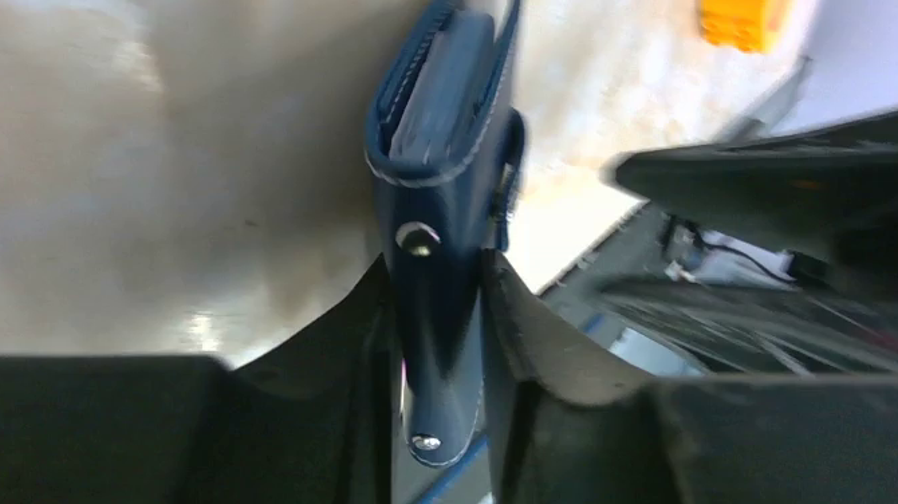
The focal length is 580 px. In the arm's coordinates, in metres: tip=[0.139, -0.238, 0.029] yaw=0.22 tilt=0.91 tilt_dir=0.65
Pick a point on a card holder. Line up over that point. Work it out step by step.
Card holder: at (441, 107)
Spot straight below the gripper: (385, 232)
Error right in the image ≈ -0.017 m (measured in the arm's xy plane; from this camera angle, the point appears right of the landing spot)
Error up in the image ≈ 0.052 m
Image right, in the arm's axes = (cos(yaw), sin(yaw)) = (cos(0.22), sin(0.22)) = (0.976, 0.218)
Image up, in the arm's axes = (-sin(yaw), cos(yaw)) = (-0.218, 0.976)
Move = error right * image right + error up * image up = -0.017 * (0.976, 0.218) + 0.052 * (-0.218, 0.976) = (-0.028, 0.047) m
Target = tip + move = (0.139, -0.238) + (-0.028, 0.047) = (0.111, -0.191) m
Distance to move = sqrt((-0.028)^2 + 0.047^2) = 0.055 m
Already lined up (within 0.02 m)? 0.055 >= 0.02, so no
